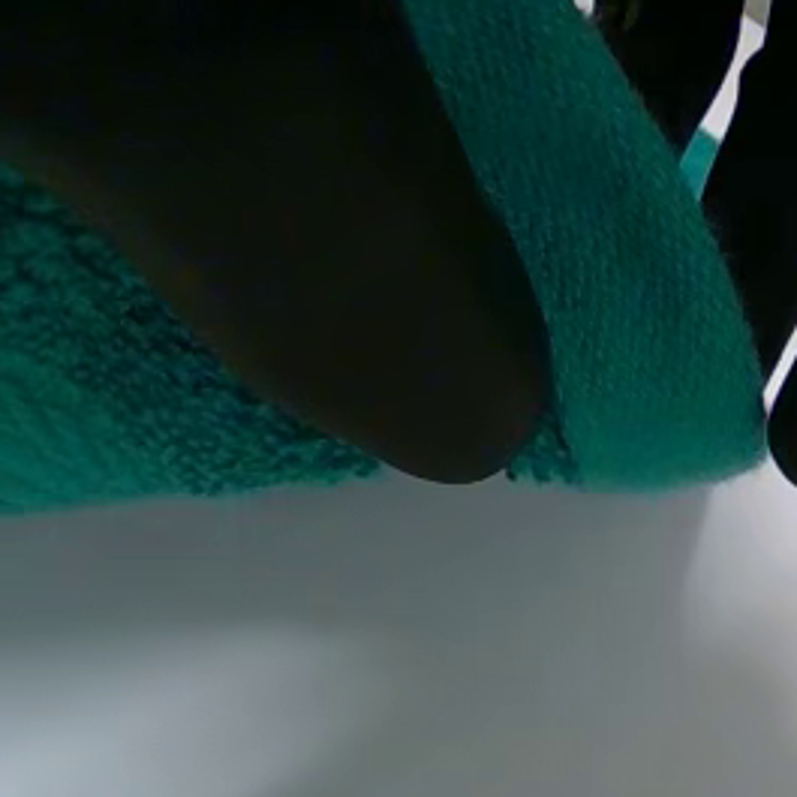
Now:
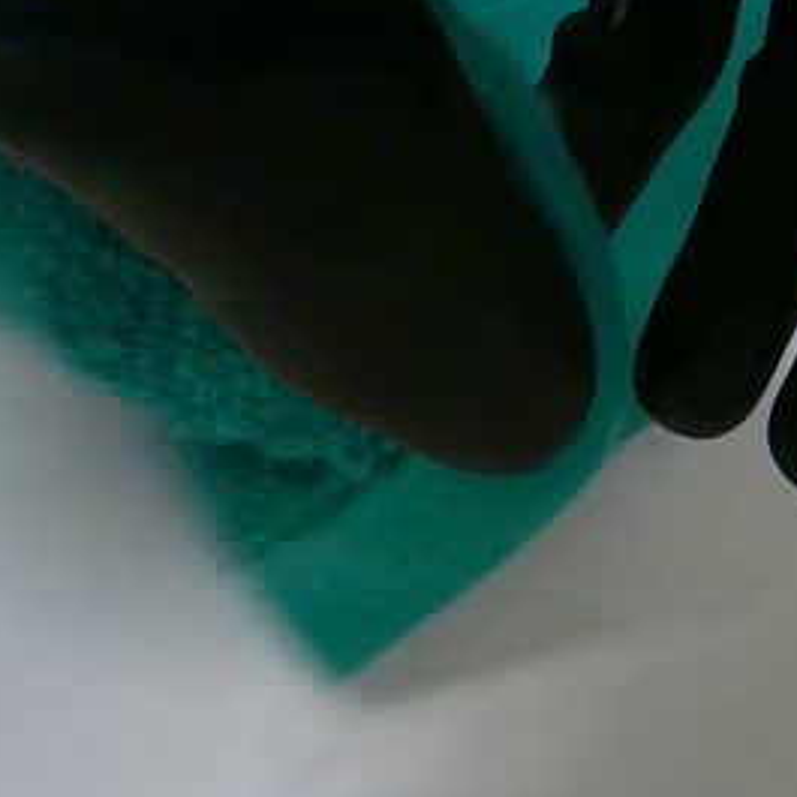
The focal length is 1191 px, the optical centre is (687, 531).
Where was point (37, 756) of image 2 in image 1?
out of view
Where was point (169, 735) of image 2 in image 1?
out of view
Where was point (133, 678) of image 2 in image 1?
out of view
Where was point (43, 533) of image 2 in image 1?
out of view
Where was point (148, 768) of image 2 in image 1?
out of view
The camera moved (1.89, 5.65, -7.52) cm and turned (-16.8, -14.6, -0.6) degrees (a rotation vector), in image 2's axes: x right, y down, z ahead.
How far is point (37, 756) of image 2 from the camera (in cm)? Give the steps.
Same point in image 1: out of view, so can't triangulate
Depth ≈ 18.9 cm
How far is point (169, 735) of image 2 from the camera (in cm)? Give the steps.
Same point in image 1: out of view, so can't triangulate
Depth ≈ 19.4 cm
